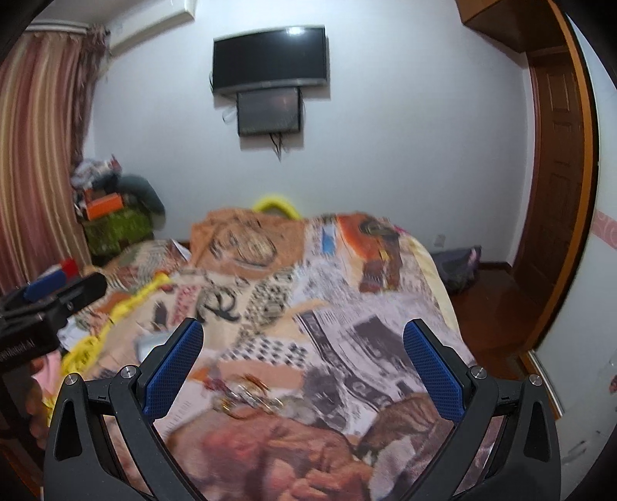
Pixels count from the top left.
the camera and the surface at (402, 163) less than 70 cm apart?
No

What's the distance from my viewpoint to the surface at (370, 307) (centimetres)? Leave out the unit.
42.9

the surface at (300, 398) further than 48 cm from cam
No

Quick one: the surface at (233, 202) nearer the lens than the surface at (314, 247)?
No

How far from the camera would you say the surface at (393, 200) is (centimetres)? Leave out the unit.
149.5

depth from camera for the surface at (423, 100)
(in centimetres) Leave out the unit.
116.2

